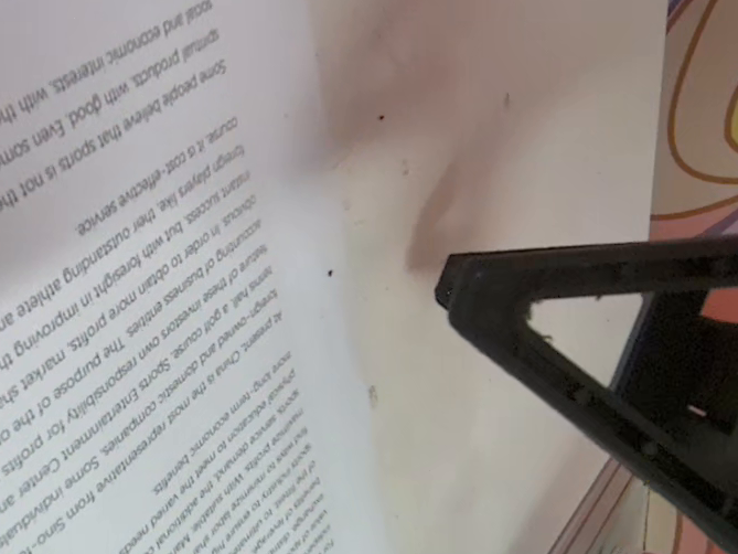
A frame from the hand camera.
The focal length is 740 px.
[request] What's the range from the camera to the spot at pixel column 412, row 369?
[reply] about 27.8 cm
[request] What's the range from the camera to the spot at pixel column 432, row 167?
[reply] about 27.1 cm
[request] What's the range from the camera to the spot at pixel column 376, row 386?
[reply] about 25.7 cm
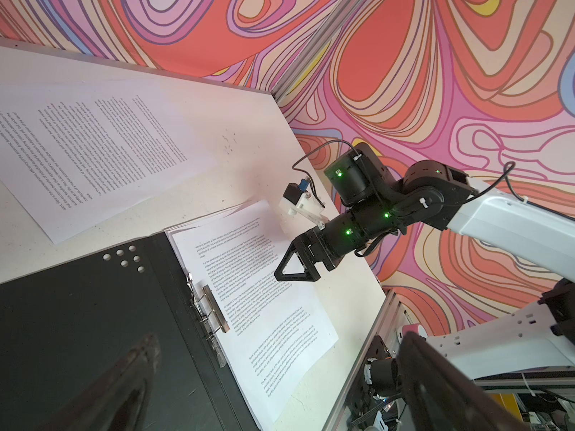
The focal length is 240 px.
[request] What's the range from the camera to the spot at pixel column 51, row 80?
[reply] about 34.7 cm
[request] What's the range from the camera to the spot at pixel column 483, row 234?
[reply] about 32.4 cm
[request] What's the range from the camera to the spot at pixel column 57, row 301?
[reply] about 25.5 cm
